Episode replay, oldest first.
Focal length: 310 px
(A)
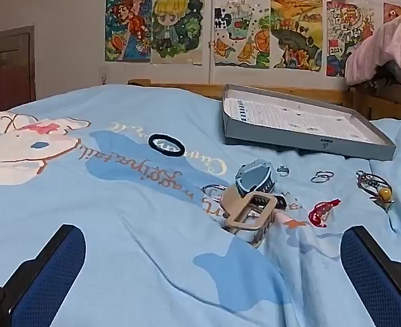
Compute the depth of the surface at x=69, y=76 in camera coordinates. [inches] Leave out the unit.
59.5
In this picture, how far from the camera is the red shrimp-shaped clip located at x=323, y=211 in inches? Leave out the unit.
13.2
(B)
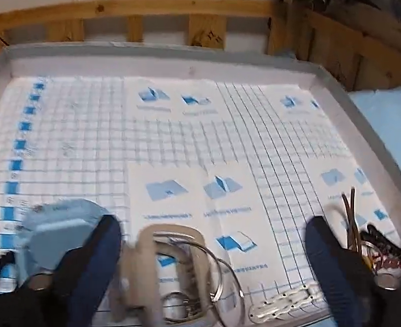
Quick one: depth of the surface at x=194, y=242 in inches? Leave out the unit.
6.5
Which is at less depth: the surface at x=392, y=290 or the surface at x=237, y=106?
surface at x=392, y=290
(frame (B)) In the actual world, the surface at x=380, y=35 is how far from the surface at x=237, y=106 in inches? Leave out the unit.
20.3
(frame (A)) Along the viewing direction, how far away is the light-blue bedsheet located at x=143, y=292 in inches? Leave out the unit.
7.7
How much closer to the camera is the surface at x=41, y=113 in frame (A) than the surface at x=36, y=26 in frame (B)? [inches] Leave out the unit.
11.1
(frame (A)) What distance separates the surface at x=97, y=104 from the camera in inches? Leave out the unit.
23.0
